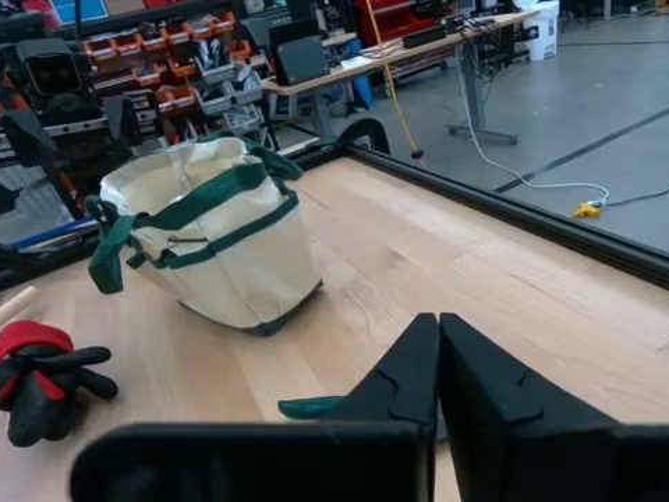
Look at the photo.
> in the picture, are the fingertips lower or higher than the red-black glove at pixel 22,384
higher
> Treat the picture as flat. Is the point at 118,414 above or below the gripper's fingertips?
below
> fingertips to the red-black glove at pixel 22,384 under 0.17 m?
no
